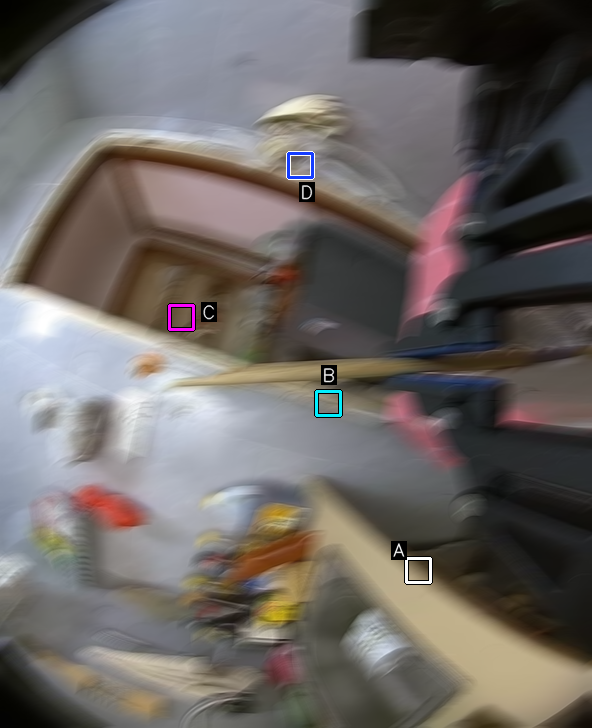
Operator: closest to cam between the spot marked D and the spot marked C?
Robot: The spot marked D.
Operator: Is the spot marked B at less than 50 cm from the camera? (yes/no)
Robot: No.
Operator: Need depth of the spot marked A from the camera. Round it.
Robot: 28 cm.
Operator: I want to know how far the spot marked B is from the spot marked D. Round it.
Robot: 79 cm.
